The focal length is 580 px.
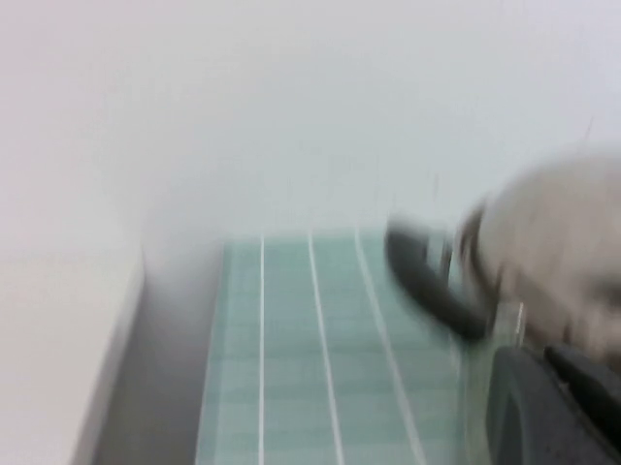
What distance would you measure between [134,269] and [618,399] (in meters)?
0.51

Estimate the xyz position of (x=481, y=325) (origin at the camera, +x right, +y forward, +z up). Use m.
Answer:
(0.063, 0.213, -0.031)

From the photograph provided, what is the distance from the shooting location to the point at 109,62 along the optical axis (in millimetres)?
530

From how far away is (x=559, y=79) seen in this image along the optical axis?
556 millimetres

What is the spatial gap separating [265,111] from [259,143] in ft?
0.10

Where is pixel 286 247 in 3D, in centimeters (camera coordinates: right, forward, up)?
(-2.0, 57.7, -0.7)

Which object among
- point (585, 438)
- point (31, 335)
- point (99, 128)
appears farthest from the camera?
point (99, 128)

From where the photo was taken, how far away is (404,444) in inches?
14.29

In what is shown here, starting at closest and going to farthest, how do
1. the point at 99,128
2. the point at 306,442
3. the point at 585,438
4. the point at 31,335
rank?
the point at 585,438
the point at 306,442
the point at 31,335
the point at 99,128

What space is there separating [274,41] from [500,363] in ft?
1.55

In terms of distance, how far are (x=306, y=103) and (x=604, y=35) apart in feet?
0.92

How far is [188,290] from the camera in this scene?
2.070ft

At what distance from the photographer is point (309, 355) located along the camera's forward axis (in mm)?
436

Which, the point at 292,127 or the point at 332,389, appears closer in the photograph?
the point at 332,389

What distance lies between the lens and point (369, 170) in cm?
58.6

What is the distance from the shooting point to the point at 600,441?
0.256 feet

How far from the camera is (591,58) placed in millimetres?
548

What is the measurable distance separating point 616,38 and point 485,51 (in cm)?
12.0

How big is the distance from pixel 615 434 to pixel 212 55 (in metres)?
0.51

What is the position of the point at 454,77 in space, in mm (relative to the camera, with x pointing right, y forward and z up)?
(138, 550, 152)

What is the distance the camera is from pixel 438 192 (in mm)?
600

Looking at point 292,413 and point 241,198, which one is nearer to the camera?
point 292,413
